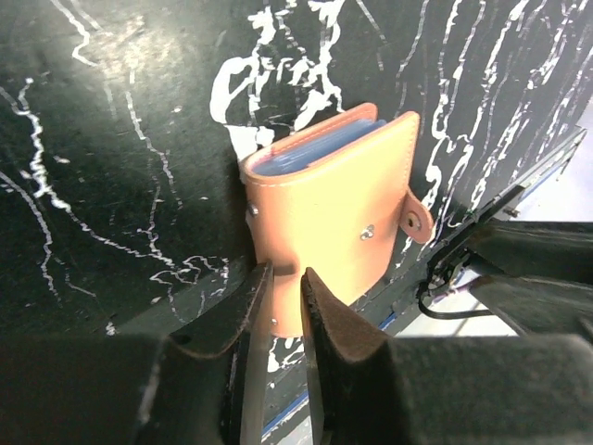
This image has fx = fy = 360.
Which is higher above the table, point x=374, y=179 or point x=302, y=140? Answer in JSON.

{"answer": "point x=374, y=179"}

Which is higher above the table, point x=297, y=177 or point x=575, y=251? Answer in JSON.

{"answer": "point x=575, y=251"}

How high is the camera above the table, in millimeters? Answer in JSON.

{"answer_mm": 97}

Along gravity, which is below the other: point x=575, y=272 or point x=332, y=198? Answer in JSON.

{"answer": "point x=332, y=198"}

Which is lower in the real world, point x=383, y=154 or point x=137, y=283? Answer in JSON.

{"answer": "point x=137, y=283"}

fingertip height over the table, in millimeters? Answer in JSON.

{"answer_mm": 20}

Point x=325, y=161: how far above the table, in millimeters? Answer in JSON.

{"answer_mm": 20}

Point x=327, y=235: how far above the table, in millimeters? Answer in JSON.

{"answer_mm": 23}

